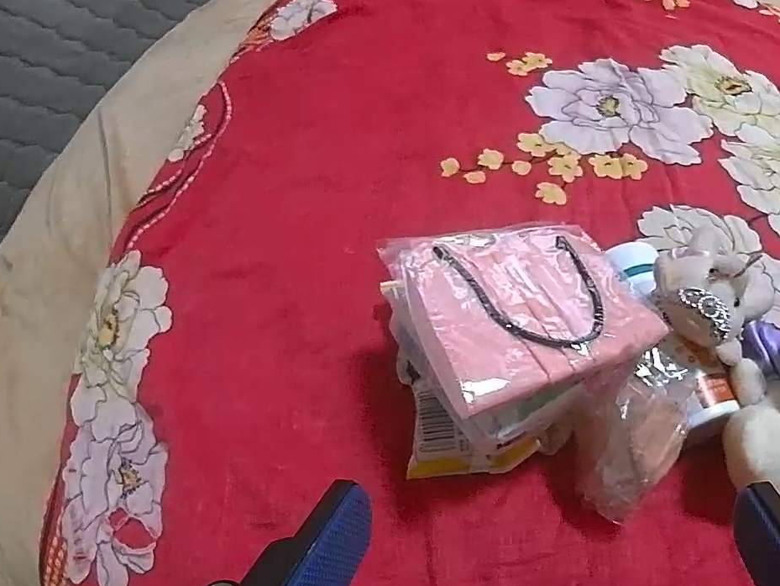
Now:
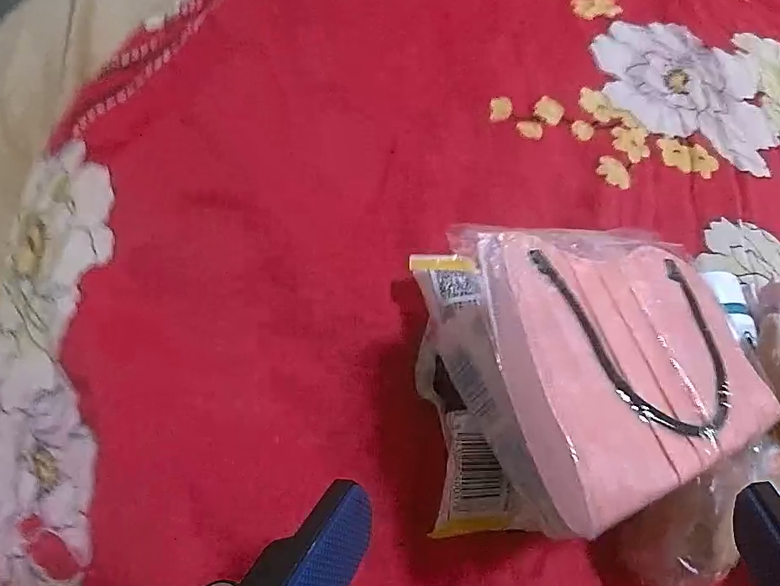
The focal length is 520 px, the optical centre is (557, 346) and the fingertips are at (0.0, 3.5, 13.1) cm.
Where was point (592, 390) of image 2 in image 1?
[479, 332]
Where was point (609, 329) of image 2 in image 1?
[496, 287]
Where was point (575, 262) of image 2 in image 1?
[470, 250]
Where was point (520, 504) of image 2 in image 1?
[470, 444]
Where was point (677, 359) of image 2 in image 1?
[557, 299]
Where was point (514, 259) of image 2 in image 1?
[421, 255]
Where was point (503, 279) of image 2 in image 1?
[411, 268]
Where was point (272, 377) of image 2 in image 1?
[289, 387]
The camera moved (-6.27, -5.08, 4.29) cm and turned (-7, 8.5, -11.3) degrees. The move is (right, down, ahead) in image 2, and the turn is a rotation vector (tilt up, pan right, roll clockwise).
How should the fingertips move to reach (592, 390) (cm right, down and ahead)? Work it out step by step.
In image 1: (479, 332)
Lens distortion: small
Corrected for the turn = (479, 332) rotated by (7, -8.5, 11.3) degrees = (408, 243)
Disparity in x = 408 - 592 = -184 px
Pixels from centre = 408 - 557 = -149 px
Depth = (focal length * move right - pixels from centre * move ahead) / disparity = (520 * (-6.27) - (-149) * 4.29) / (-184) = (-3260.4 - (-639.21)) / (-184) = -2621.19 / (-184) = 14.2 cm
Right of the camera = (x - centre x) * depth / focal length = (592 - 557) * 14.2 / 520 = 1.0 cm
Down from the camera = (y - centre y) * depth / focal length = (390 - 346) * 14.2 / 520 = 1.2 cm
From the fingertips = (right, down, depth) - fingertips = (1.0, 1.2, 14.2) - (0.0, 3.5, 13.1) = (1.0, -2.3, 1.1) cm
Is that point where the fingertips would close? no
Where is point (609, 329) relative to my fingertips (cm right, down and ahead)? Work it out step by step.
In image 1: (496, 287)
Lens distortion: small
Corrected for the turn = (496, 287) rotated by (7, -8.5, 11.3) degrees = (434, 200)
Disparity in x = 434 - 609 = -175 px
Pixels from centre = 434 - 557 = -123 px
Depth = (focal length * move right - pixels from centre * move ahead) / disparity = (520 * (-6.27) - (-123) * 4.29) / (-175) = (-3260.4 - (-527.67)) / (-175) = -2732.73 / (-175) = 15.6 cm
Right of the camera = (x - centre x) * depth / focal length = (609 - 557) * 15.6 / 520 = 1.6 cm
Down from the camera = (y - centre y) * depth / focal length = (329 - 346) * 15.6 / 520 = -0.5 cm
From the fingertips = (right, down, depth) - fingertips = (1.6, -0.5, 15.6) - (0.0, 3.5, 13.1) = (1.6, -4.0, 2.5) cm
Is that point where the fingertips would close? no
